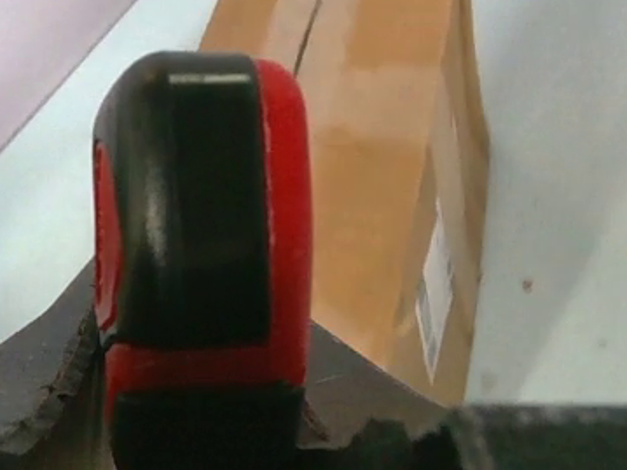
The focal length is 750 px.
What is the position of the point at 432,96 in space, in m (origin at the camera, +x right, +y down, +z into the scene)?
(0.053, -0.064, 0.359)

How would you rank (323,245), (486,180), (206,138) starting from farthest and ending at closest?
(486,180) > (323,245) > (206,138)

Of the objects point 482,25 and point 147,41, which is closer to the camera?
point 482,25

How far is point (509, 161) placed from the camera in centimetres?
58.2

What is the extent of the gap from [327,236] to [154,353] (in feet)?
0.807

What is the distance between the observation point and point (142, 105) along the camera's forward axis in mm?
74

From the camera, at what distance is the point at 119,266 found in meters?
0.078

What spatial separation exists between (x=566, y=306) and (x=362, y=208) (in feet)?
0.775

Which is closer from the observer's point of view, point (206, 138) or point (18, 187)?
point (206, 138)

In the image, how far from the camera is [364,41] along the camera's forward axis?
386mm

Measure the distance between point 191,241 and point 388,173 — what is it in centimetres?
26.6

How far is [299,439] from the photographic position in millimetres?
67

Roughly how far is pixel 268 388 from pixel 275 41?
0.338 meters

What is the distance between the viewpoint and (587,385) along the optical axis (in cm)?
48.4

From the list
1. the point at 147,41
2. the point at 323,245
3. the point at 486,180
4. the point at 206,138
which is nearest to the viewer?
the point at 206,138

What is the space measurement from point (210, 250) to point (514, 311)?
46.5cm

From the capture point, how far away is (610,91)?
0.597 meters

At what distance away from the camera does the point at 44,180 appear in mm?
680

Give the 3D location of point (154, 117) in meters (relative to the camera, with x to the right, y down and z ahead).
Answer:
(-0.016, -0.012, 0.074)

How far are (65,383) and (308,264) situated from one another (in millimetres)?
31

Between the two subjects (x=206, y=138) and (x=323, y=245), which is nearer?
(x=206, y=138)

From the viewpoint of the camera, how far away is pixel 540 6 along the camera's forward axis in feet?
2.172

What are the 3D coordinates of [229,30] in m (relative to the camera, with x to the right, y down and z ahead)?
(-0.047, -0.114, 0.413)
